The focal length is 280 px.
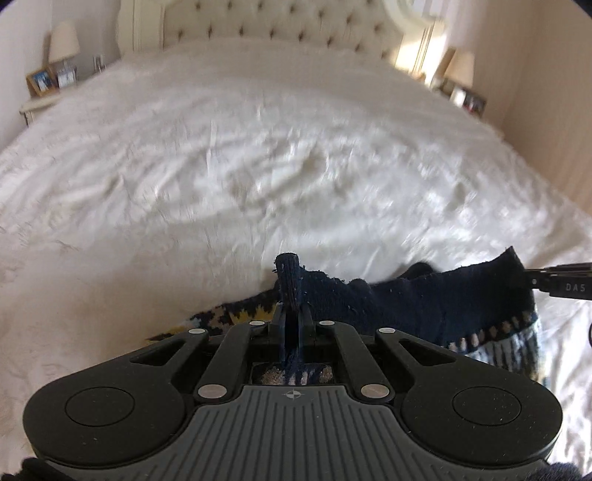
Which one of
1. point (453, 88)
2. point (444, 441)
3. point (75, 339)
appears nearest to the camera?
point (444, 441)

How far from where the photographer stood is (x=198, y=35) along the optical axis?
3.362ft

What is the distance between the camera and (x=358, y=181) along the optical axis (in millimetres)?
429

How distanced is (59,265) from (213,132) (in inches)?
14.61

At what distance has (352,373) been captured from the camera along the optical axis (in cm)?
6.4

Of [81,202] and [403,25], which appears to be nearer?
[81,202]

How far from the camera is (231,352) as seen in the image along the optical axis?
2.99 inches

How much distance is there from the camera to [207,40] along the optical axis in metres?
0.994

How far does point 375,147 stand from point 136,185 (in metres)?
0.469

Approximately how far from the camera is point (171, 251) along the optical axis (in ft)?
0.912

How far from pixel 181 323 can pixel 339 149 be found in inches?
16.71

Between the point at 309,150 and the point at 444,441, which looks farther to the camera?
the point at 309,150

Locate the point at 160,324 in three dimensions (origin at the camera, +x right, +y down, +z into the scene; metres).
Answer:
(-0.119, 0.070, 0.220)

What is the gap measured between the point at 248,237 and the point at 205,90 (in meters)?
0.602

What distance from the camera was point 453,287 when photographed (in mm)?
201

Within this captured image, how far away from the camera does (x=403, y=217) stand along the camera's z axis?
0.384 metres

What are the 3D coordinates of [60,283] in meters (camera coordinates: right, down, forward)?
(-0.253, 0.040, 0.217)

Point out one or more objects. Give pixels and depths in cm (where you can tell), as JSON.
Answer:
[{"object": "big white bed", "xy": [259, 167], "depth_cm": 42.2}, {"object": "small knitted sweater", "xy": [407, 300]}]
